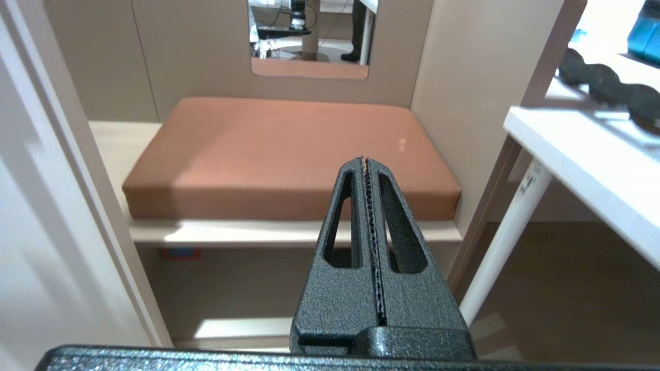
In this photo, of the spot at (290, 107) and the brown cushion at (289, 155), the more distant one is the spot at (290, 107).
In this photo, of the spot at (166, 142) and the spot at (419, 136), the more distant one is the spot at (419, 136).
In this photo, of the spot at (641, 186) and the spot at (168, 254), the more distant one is the spot at (168, 254).
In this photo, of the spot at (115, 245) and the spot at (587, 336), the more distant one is the spot at (587, 336).
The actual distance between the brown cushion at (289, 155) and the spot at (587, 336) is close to 106.9 cm.
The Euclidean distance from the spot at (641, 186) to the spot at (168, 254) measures 108.4 cm.
